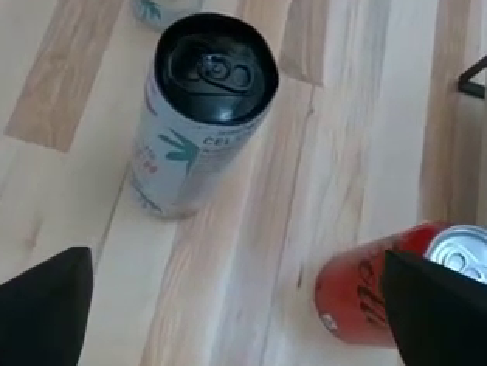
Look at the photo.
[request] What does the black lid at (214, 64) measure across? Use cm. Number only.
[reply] 5.3
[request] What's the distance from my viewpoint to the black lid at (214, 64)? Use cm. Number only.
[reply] 21.6
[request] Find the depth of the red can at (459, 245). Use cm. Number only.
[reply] 24.3
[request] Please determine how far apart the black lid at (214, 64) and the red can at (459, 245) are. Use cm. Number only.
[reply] 14.8
